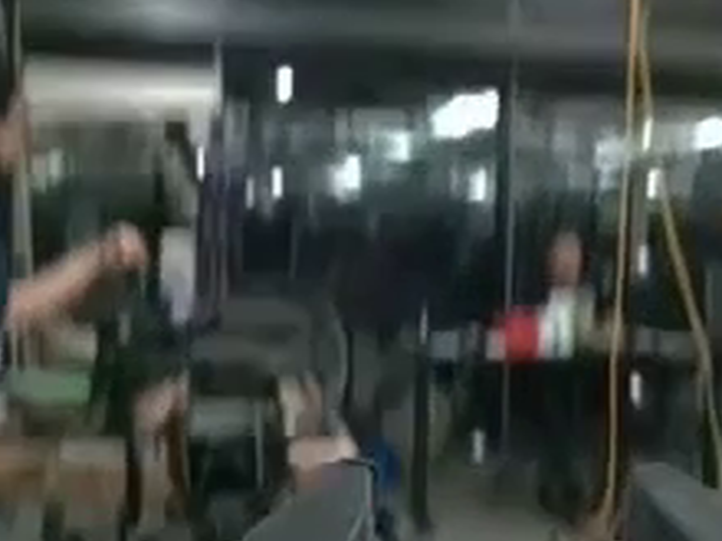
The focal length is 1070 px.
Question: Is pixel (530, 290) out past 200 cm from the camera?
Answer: yes

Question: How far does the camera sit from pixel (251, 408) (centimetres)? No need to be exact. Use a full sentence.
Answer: The distance from the camera to pixel (251, 408) is 69 cm.

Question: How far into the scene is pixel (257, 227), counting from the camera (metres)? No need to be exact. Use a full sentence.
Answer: Pixel (257, 227) has a depth from the camera of 4.19 m.

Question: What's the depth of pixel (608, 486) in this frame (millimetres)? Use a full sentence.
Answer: The camera sees pixel (608, 486) at a depth of 3994 mm.

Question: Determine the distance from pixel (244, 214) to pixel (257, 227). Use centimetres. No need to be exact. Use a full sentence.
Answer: distance from pixel (244, 214) to pixel (257, 227) is roughly 7 cm

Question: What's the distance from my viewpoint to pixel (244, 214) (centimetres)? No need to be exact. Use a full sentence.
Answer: Pixel (244, 214) has a depth from the camera of 419 cm.

